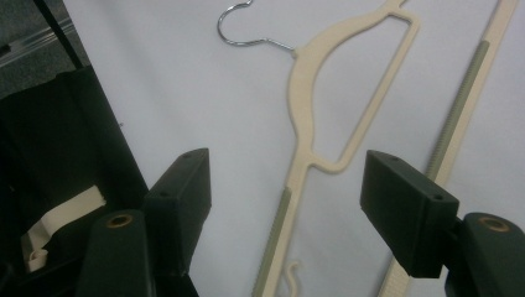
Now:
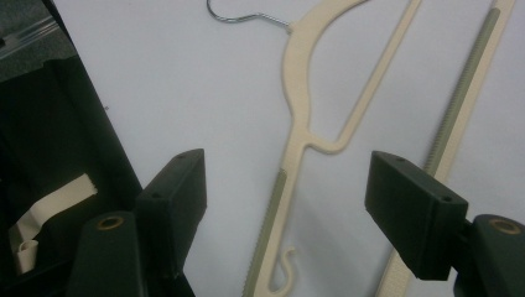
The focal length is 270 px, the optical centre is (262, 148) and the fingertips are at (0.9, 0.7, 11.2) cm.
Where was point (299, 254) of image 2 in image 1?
[302, 268]
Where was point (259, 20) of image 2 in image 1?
[266, 45]
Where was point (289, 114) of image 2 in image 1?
[293, 135]
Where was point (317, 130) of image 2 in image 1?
[320, 151]
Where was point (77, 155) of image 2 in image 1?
[87, 167]
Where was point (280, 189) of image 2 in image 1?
[285, 206]
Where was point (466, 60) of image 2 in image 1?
[459, 86]
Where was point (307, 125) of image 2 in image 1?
[311, 146]
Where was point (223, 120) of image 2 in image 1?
[230, 138]
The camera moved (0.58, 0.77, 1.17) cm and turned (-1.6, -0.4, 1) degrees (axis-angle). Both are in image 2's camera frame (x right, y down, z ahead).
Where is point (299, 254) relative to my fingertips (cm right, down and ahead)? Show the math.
In image 1: (302, 268)
Lens distortion: small
Without the rotation = (302, 268) rotated by (1.6, 0.4, -1) degrees = (305, 258)
Parallax in x = 305 − 299 = 6 px, too small to triangulate
Depth by eye ≈ 15.1 cm
Right of the camera = (x − centre x) × depth ÷ focal length = (299 − 262) × 15.1 ÷ 270 = 2.1 cm
Down from the camera = (y − centre y) × depth ÷ focal length = (254 − 148) × 15.1 ÷ 270 = 5.9 cm
From the fingertips = (right, down, depth) − fingertips = (2.1, 5.9, 15.1) − (0.9, 0.7, 11.2) = (1.2, 5.2, 3.9) cm
Between the fingers? no
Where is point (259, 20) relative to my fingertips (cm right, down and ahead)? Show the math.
In image 1: (266, 45)
Lens distortion: small, but the point shifts too little to triangulate reliably
Depth by eye ≈ 21.0 cm
Right of the camera = (x − centre x) × depth ÷ focal length = (259 − 262) × 21.0 ÷ 270 = -0.2 cm
Down from the camera = (y − centre y) × depth ÷ focal length = (20 − 148) × 21.0 ÷ 270 = -10.0 cm
From the fingertips = (right, down, depth) − fingertips = (-0.2, -10.0, 21.0) − (0.9, 0.7, 11.2) = (-1.1, -10.7, 9.8) cm
Between the fingers? no
